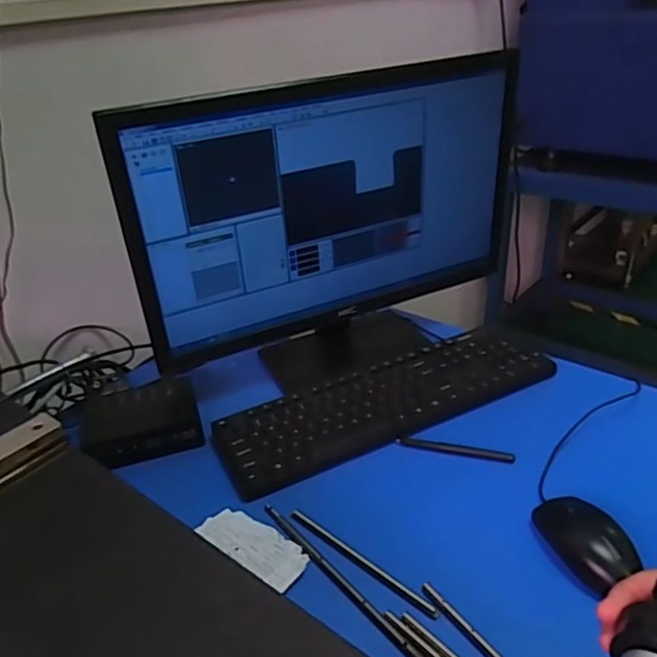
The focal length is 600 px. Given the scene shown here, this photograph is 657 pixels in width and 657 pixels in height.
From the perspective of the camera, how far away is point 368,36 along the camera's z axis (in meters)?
1.152

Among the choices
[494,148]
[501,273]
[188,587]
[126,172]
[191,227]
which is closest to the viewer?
[188,587]

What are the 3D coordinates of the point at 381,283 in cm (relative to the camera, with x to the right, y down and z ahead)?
(7.1, -6.0, 80.5)

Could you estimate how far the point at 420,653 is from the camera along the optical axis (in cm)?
47.5

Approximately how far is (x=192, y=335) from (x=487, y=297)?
1141 millimetres

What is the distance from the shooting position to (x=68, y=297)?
878 millimetres

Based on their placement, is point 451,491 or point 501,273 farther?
point 501,273

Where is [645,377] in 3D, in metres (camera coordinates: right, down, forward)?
(0.757, 0.116, 1.429)

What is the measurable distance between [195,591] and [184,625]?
0.023m

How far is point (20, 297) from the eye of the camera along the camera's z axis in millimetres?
821

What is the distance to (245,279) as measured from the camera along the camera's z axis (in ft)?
2.323

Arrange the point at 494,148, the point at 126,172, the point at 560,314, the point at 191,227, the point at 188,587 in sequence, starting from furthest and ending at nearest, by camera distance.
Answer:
the point at 560,314
the point at 494,148
the point at 191,227
the point at 126,172
the point at 188,587

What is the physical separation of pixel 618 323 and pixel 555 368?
134.4 cm

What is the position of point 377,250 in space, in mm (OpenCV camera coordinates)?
(63, -101, 775)

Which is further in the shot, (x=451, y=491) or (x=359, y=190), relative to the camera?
(x=359, y=190)

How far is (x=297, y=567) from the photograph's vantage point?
549 millimetres

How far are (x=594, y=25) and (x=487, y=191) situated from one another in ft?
2.345

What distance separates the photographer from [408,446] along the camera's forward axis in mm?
675

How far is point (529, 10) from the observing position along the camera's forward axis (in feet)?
4.320

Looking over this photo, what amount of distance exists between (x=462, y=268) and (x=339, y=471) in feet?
1.185

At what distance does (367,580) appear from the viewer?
1.755ft

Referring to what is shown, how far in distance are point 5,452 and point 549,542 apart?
485mm

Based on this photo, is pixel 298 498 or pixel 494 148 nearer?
pixel 298 498
